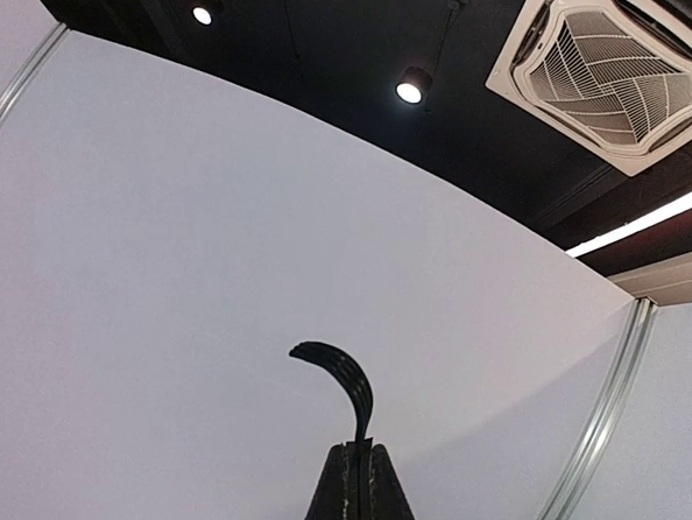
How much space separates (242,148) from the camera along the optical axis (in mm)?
533

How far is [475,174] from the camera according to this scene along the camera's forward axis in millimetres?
3679

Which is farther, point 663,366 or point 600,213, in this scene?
point 600,213

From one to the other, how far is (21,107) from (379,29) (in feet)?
8.857

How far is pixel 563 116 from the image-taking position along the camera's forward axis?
1591 millimetres

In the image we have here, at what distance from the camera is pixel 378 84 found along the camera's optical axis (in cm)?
329.6

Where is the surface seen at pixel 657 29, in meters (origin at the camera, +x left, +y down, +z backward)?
(-1.072, -0.794, -0.911)

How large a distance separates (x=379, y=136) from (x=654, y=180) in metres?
2.543

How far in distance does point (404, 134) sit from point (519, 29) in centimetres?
234.8

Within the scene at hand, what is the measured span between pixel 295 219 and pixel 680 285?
289.3cm

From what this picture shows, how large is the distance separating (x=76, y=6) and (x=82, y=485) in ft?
14.359

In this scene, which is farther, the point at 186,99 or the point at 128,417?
the point at 186,99

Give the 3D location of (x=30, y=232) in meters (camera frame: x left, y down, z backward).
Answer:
(0.535, -0.045, -0.527)

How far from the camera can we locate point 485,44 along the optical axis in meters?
2.309

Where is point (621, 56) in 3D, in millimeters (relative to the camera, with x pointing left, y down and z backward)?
(-1030, -762, -1102)

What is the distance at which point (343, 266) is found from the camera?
49.8cm

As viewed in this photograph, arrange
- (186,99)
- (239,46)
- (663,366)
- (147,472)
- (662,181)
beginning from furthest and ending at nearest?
(239,46) → (662,181) → (186,99) → (147,472) → (663,366)

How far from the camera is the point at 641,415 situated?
394 mm

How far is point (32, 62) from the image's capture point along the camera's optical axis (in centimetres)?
58.0

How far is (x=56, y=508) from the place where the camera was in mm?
436

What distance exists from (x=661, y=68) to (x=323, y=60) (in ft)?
9.540

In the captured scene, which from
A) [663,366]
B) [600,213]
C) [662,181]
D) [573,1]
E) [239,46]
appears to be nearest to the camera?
[663,366]

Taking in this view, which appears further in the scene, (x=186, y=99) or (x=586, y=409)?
(x=186, y=99)
